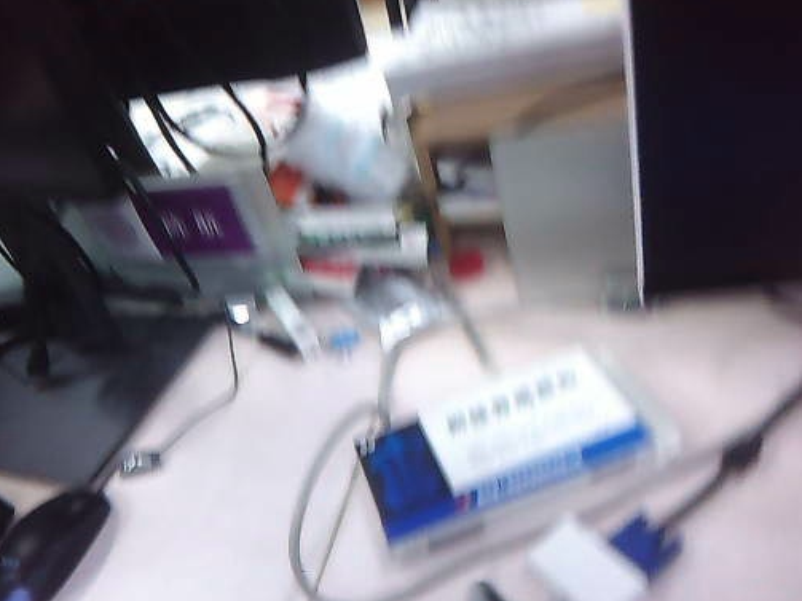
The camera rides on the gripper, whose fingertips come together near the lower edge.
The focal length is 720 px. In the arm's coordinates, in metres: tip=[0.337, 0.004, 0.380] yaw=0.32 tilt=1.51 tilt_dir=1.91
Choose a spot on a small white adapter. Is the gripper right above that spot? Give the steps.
Small white adapter: at (585, 569)
Spot straight below the gripper: below the image
Error right in the image ≈ 0.076 m
Error up in the image ≈ 0.218 m
Image right, in the arm's axes = (cos(yaw), sin(yaw)) = (cos(0.32), sin(0.32)) = (0.949, 0.315)
Image up, in the arm's axes = (-sin(yaw), cos(yaw)) = (-0.315, 0.949)
Move = error right × image right + error up × image up = 0.076 × (0.949, 0.315) + 0.218 × (-0.315, 0.949) = (0.003, 0.231) m
Target = tip + move = (0.337, 0.004) + (0.003, 0.231) = (0.340, 0.235) m
Length of the move = √(0.003² + 0.231²) = 0.231 m
Lined up (within 0.02 m)? 0.231 ≥ 0.02, so no
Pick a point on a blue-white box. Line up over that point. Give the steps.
Blue-white box: at (509, 442)
Spot straight below the gripper: below the image
Error right in the image ≈ 0.056 m
Error up in the image ≈ 0.314 m
Image right, in the arm's axes = (cos(yaw), sin(yaw)) = (cos(0.32), sin(0.32)) = (0.949, 0.315)
Image up, in the arm's axes = (-sin(yaw), cos(yaw)) = (-0.315, 0.949)
Move = error right × image right + error up × image up = 0.056 × (0.949, 0.315) + 0.314 × (-0.315, 0.949) = (-0.046, 0.316) m
Target = tip + move = (0.337, 0.004) + (-0.046, 0.316) = (0.291, 0.320) m
Length of the move = √((-0.046)² + 0.316²) = 0.319 m
Lined up to begin with (within 0.02 m)? 0.319 ≥ 0.02, so no
